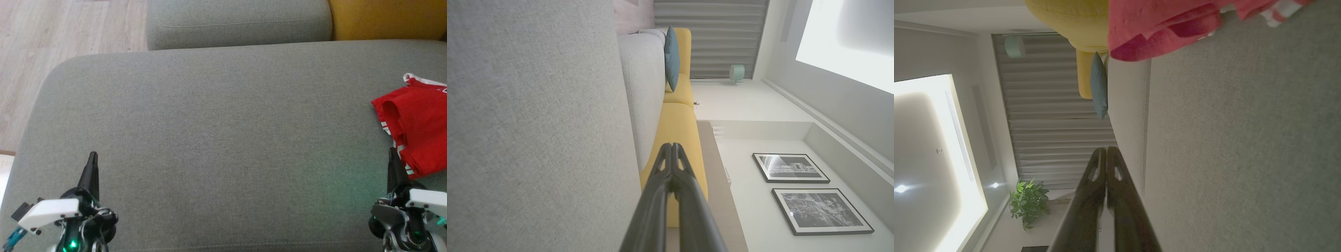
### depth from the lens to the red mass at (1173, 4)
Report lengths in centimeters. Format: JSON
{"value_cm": 13.5}

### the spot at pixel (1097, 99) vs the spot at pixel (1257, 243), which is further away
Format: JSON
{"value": "spot at pixel (1097, 99)"}

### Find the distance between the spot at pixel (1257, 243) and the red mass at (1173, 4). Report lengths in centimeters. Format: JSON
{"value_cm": 17.5}

